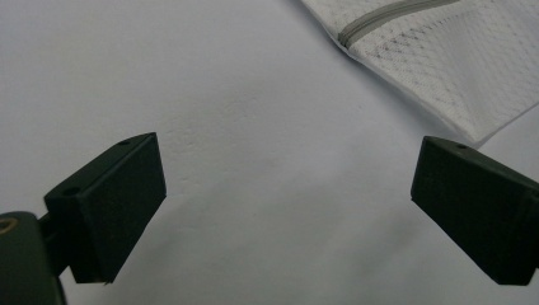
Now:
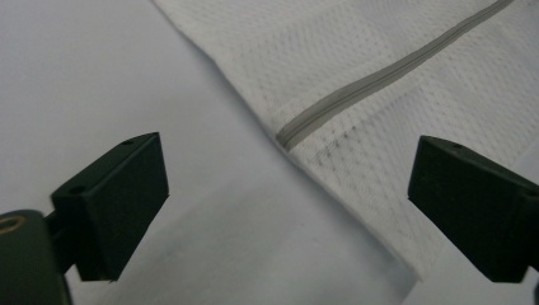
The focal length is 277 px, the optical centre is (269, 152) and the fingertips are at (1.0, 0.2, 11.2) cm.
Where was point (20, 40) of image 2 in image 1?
out of view
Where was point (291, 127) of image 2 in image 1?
[353, 26]
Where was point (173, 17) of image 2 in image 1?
out of view
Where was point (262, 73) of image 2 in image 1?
out of view
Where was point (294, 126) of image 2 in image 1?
[355, 25]
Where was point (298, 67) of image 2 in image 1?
out of view
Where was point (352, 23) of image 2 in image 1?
out of view
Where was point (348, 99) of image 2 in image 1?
[406, 9]
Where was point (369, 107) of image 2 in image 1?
[426, 16]
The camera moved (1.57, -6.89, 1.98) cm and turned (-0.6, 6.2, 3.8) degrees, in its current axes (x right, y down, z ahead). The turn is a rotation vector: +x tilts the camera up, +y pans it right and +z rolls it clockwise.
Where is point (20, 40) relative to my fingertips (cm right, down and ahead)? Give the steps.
Match in image 1: out of view, so can't triangulate
Depth by eye ≈ 16.2 cm
Right of the camera ≈ -14.7 cm
Down from the camera ≈ -6.7 cm
Offset = (right, down, depth) − fingertips = (-14.7, -6.7, 16.2) − (1.0, 0.2, 11.2) = (-15.7, -6.9, 5.0) cm
If I closed now, would that point be between the fingertips? no
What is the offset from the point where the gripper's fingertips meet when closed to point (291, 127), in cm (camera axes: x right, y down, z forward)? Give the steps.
Match in image 1: (353, 26)
Lens distortion: small
With the camera's turn undone = (353, 26) rotated by (0.6, -6.2, -3.8) degrees = (313, 21)
Parallax in y = 21 − 127 = -106 px
Pixels from centre = 21 − 152 = -131 px
Depth = (focal length × move down − pixels from centre × move ahead) ÷ parallax = (277 × (-6.89) − (-131) × 1.98) ÷ (-106) = (-1908.53 − (-259.38)) ÷ (-106) = -1649.15 ÷ (-106) = 15.6 cm
Right of the camera = (x − centre x) × depth ÷ focal length = (291 − 269) × 15.6 ÷ 277 = 1.2 cm
Down from the camera = (y − centre y) × depth ÷ focal length = (127 − 152) × 15.6 ÷ 277 = -1.4 cm
Offset = (right, down, depth) − fingertips = (1.2, -1.4, 15.6) − (1.0, 0.2, 11.2) = (0.2, -1.6, 4.4) cm
If I closed now, would that point be between the fingertips? no
